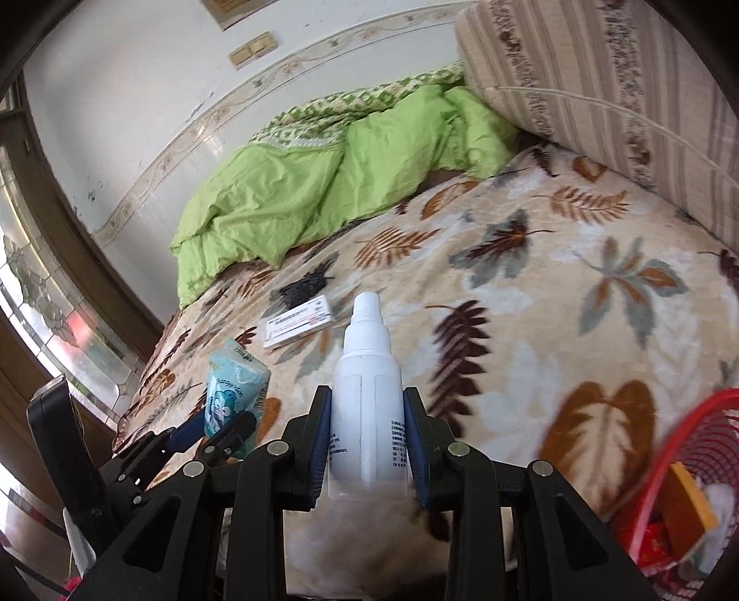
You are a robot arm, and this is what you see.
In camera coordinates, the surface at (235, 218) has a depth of 62.9cm.
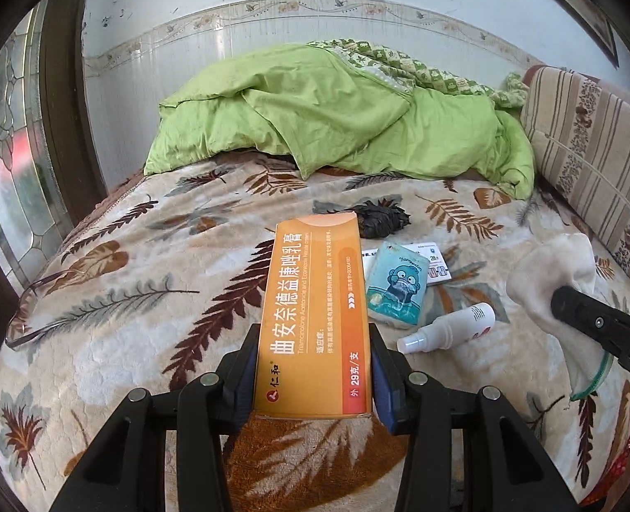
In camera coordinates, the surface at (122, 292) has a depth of 23.5cm.
